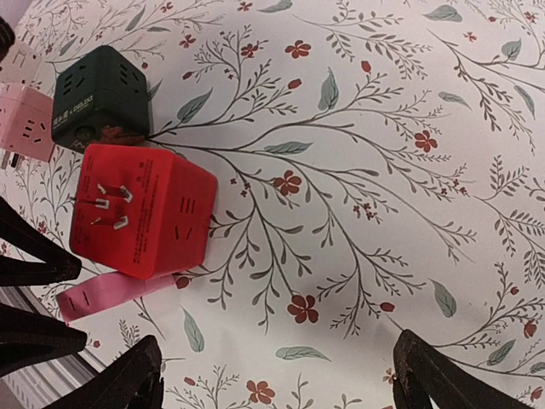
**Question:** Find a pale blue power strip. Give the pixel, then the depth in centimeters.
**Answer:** I'd need a view that shows the pale blue power strip, and this one doesn't.

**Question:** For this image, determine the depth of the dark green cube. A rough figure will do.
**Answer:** The depth at the dark green cube is 15cm.

